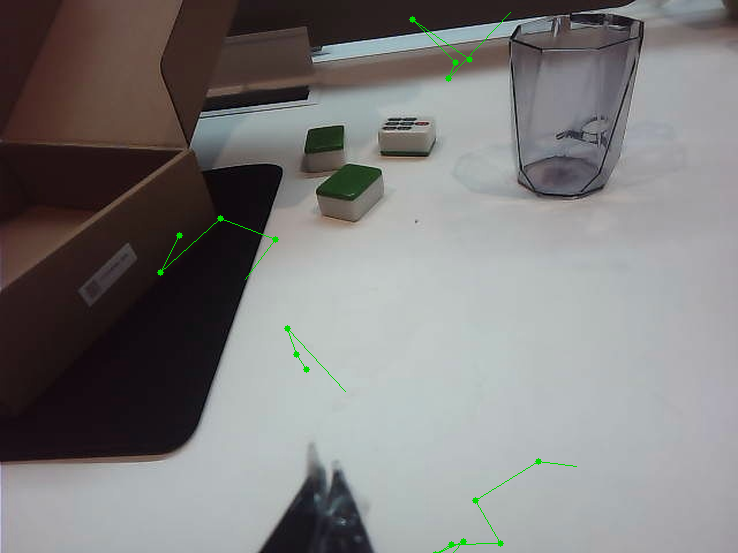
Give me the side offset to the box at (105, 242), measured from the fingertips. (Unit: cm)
14.6 to the left

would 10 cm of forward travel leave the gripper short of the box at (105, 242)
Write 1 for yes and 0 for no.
1

